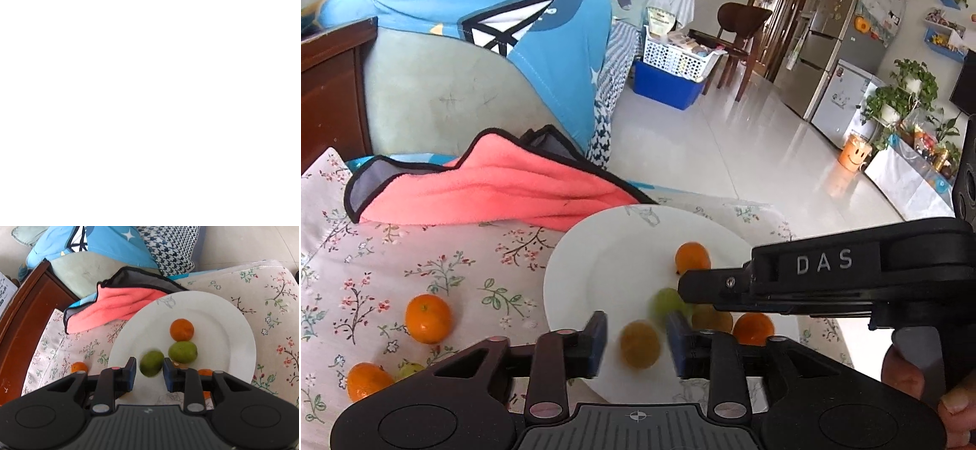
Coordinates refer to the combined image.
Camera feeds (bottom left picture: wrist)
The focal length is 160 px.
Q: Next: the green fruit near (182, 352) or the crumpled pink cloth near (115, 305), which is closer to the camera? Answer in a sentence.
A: Pretty sure it's the green fruit.
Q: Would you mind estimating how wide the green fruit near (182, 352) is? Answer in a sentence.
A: My estimate is 0.035 m.
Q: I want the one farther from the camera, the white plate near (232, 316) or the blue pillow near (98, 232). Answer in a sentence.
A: I think the blue pillow.
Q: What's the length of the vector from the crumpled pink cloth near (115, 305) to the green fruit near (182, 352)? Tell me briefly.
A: Somewhere around 0.181 m.
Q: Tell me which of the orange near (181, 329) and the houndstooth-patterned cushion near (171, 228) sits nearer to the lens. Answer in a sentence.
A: That would be the orange.
